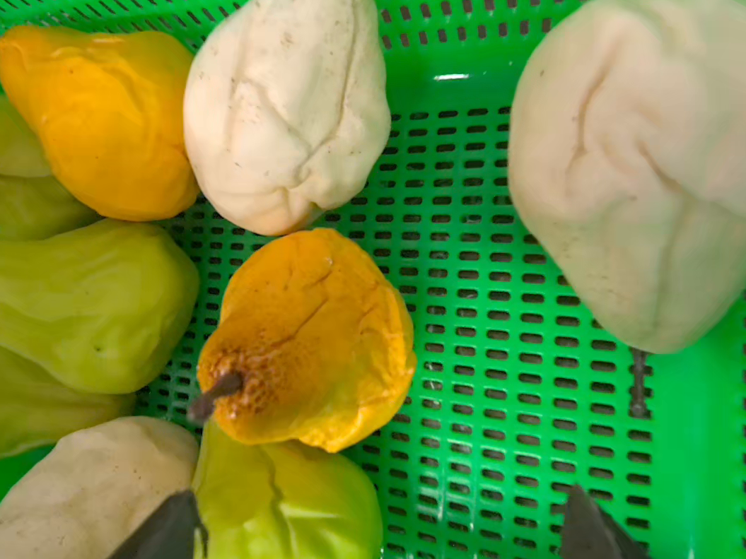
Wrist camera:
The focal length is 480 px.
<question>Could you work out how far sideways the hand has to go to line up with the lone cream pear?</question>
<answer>2.6 inches to the right</answer>
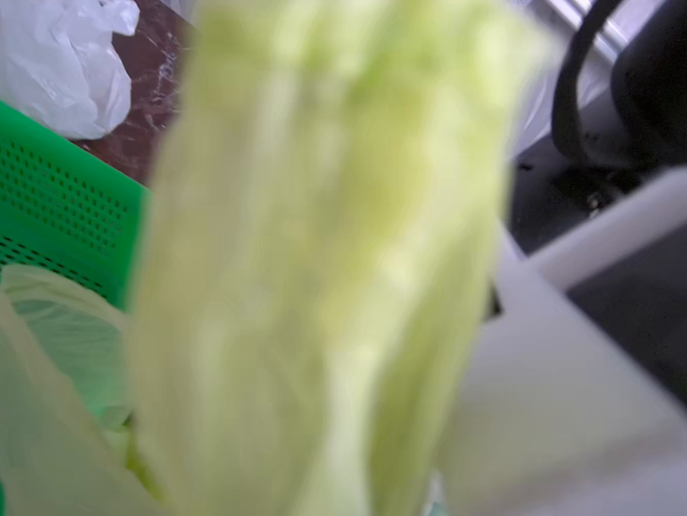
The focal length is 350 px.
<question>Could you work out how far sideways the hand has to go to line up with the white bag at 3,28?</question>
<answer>9.5 inches to the left</answer>
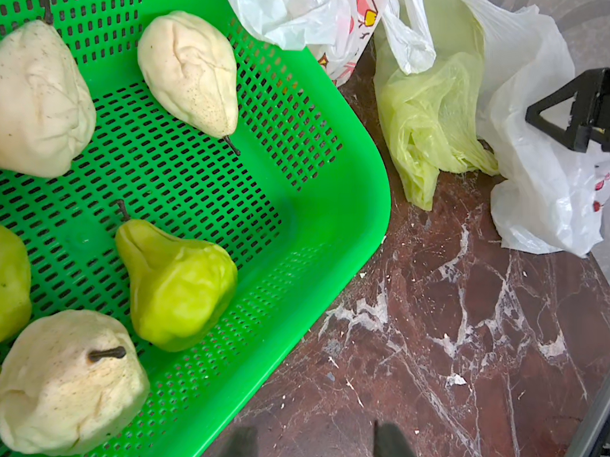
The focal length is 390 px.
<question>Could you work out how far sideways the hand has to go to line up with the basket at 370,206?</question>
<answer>1.6 inches to the right</answer>
